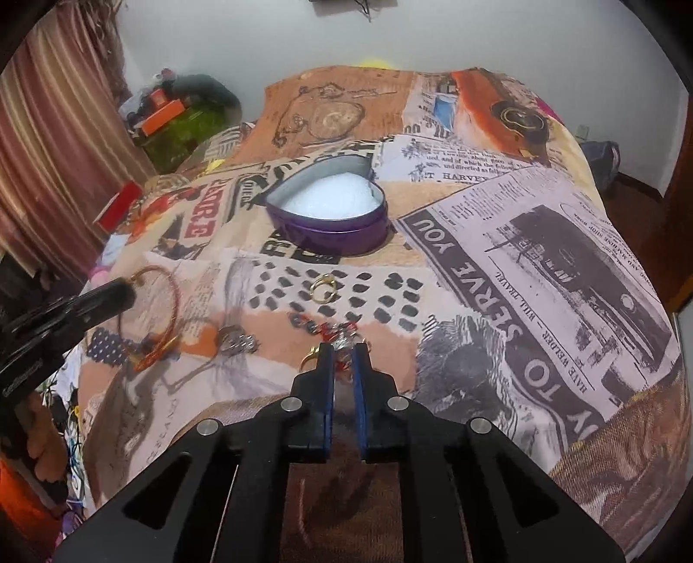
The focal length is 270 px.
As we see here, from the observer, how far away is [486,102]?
45.5cm

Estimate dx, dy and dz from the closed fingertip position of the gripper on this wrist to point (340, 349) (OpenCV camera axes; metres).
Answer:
(0.000, -0.001, 0.019)

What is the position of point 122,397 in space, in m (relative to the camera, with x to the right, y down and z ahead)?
(-0.165, 0.085, 0.142)

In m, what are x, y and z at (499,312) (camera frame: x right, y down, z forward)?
(0.097, 0.016, 0.139)

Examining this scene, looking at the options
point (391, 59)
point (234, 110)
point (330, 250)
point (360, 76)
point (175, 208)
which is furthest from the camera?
point (234, 110)

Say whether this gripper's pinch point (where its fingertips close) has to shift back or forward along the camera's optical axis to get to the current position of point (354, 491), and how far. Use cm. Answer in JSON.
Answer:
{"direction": "back", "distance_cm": 4.7}

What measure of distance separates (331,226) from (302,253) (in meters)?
0.042

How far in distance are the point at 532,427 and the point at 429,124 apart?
48.4cm

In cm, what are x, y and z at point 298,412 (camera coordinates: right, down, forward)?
(-1.2, 3.9, 7.6)

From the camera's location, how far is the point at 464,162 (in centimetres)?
23.8

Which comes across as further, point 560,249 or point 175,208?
point 175,208

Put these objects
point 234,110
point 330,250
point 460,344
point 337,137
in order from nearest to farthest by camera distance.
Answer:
1. point 460,344
2. point 330,250
3. point 337,137
4. point 234,110

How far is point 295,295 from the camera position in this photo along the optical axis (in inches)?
7.24

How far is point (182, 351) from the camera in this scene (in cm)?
16.5

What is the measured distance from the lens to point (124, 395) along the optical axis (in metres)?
0.144

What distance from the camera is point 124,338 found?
0.207 meters

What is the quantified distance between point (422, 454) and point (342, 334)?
4.14 inches

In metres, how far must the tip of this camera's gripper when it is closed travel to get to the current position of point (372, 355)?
0.024

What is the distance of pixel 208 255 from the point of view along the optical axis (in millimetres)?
252

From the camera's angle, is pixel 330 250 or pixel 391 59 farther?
pixel 391 59

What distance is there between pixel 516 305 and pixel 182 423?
0.209 metres

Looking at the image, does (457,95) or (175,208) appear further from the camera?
(457,95)

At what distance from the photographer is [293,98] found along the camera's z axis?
0.542 m

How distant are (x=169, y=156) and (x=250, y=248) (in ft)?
5.473

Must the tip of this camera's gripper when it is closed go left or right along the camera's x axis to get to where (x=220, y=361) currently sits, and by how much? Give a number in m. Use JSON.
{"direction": "left", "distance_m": 0.073}

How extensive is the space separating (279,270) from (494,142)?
492 millimetres

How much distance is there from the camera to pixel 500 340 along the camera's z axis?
0.420ft
